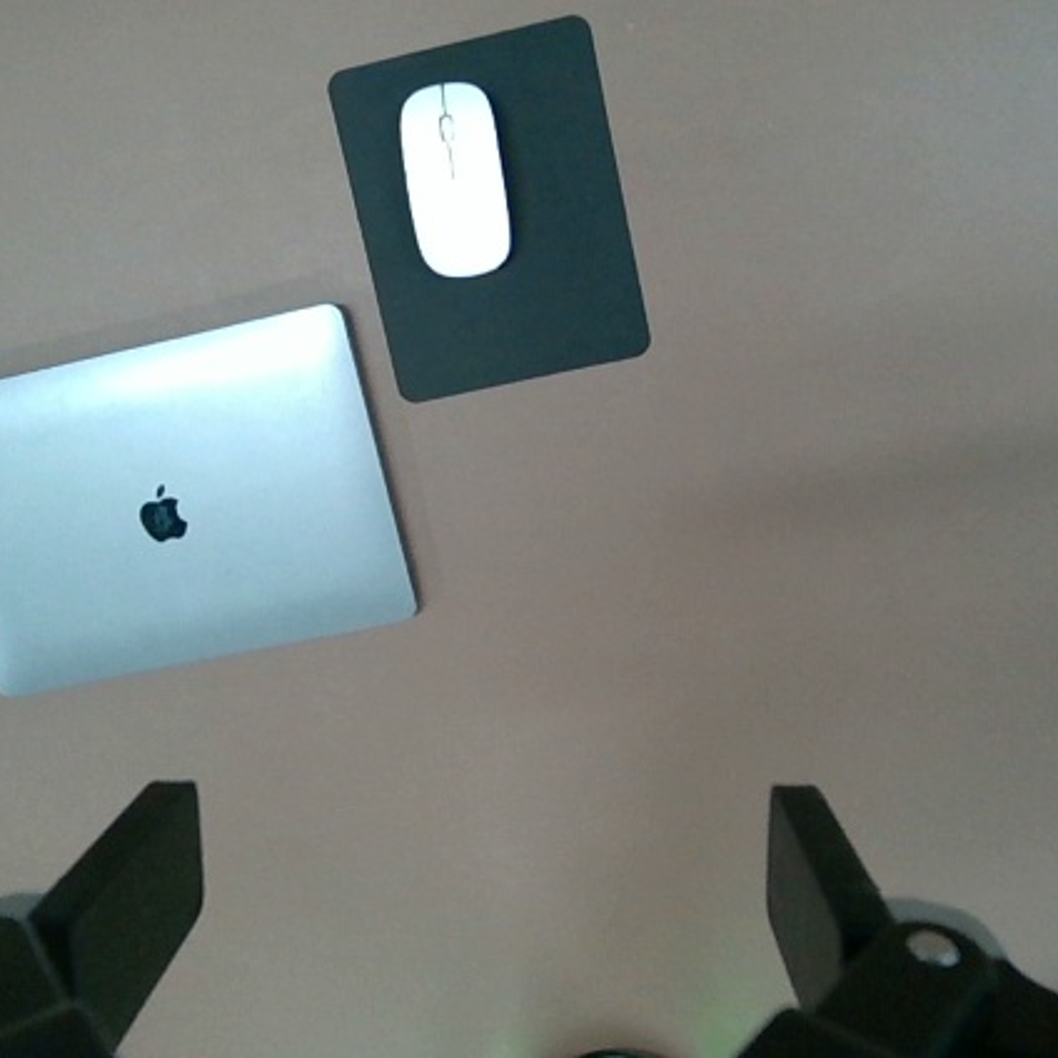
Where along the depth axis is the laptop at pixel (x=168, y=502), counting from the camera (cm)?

Estimated at 63.8cm.

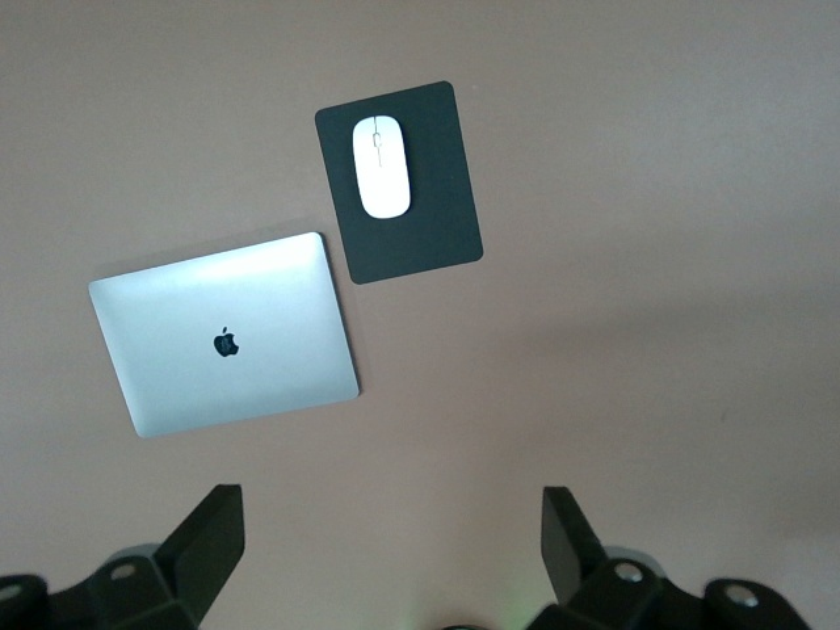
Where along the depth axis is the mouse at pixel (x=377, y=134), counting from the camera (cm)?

Estimated at 57.5cm.

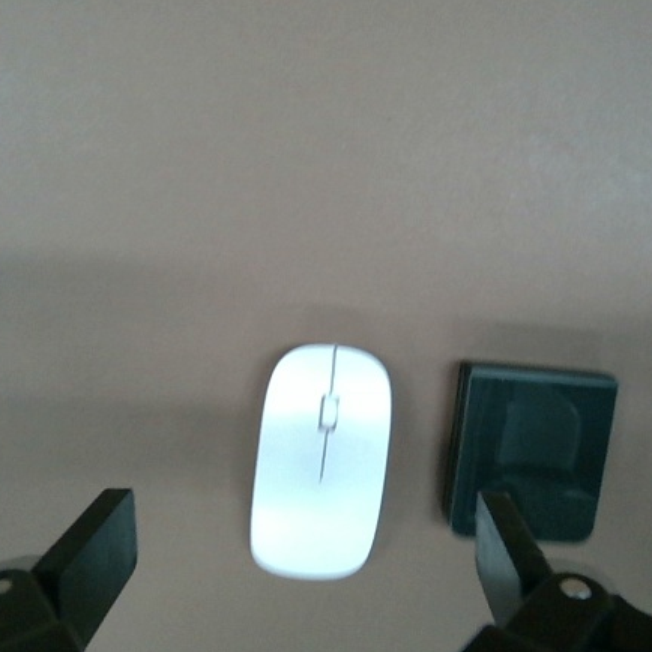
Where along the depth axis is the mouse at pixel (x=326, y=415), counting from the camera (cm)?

Estimated at 25.0cm.

